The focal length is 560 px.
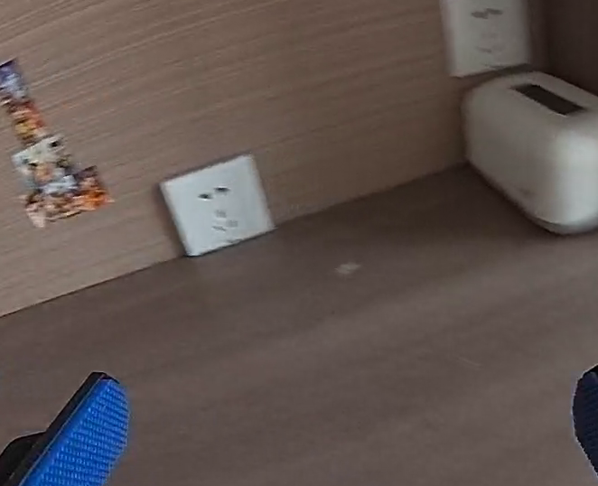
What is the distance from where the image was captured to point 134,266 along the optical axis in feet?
1.812

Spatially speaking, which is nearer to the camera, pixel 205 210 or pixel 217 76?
pixel 217 76

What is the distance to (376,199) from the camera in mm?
558

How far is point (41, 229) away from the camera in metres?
0.510

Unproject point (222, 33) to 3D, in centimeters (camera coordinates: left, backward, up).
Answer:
(6.9, -45.6, 18.0)

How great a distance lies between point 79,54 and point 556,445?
46.8 centimetres

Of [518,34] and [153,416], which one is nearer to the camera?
[153,416]

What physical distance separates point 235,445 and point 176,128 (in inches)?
11.24

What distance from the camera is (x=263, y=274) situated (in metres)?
0.498

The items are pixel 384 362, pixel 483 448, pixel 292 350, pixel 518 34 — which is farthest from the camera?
pixel 518 34

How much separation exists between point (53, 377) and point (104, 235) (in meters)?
0.152

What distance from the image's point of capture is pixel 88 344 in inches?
18.54

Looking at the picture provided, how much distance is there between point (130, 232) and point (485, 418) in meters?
0.374

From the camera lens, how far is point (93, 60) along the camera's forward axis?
0.444 metres

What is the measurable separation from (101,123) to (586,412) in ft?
1.526

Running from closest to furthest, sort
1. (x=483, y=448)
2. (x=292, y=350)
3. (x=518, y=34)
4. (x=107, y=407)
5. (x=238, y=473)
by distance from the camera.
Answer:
(x=107, y=407) < (x=483, y=448) < (x=238, y=473) < (x=292, y=350) < (x=518, y=34)

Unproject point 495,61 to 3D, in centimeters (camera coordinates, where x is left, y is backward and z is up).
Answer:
(-19.5, -51.1, 18.2)

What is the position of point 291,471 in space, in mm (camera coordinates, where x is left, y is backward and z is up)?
(7, -317, -138)

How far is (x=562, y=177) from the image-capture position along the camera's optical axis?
401 millimetres

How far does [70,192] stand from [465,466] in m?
0.414

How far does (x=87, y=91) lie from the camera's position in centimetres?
45.6

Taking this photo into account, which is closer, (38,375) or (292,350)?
(292,350)

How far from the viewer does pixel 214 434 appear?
35.7cm
